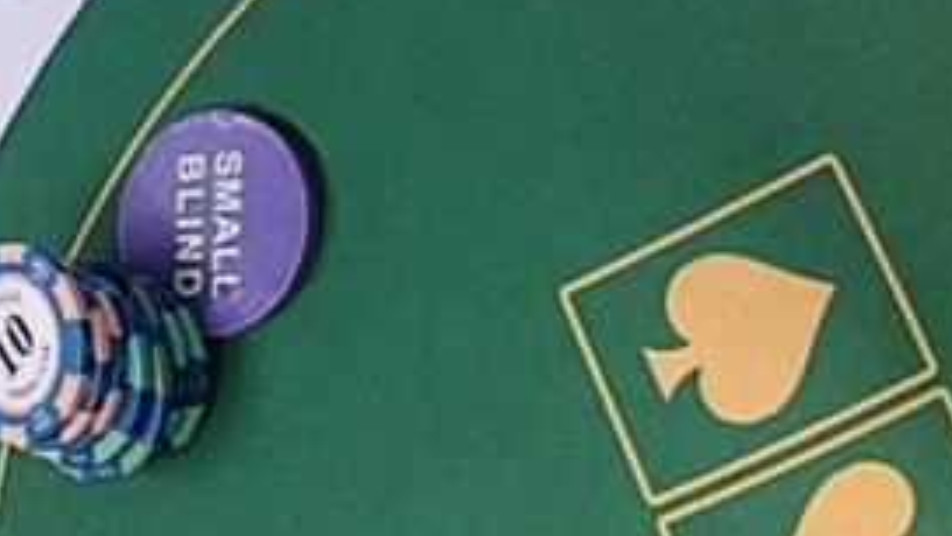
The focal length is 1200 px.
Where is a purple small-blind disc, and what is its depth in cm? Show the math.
Pixel: (215, 211)
Opposite edges: (171, 281), (287, 141)
Apparent size = sqrt((287 - 171)^2 + (281 - 141)^2) = 182 px
Physical size ≈ 3.8 cm
Depth = focal length * physical size / apparent size = 1200 * 3.8 / 182 = 25.1 cm
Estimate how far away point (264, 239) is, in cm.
23.5
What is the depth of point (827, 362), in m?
0.193
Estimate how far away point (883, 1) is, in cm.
20.3
